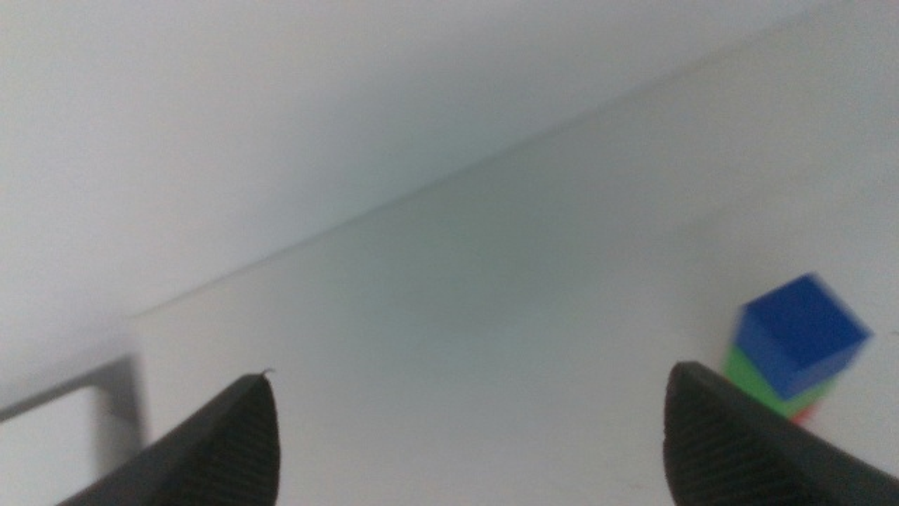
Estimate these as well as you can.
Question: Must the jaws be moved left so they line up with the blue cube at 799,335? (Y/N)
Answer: N

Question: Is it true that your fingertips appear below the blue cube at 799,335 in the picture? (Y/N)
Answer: Y.

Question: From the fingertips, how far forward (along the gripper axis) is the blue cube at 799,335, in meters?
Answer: Around 0.223 meters to go.

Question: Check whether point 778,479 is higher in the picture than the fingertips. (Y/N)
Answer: N.

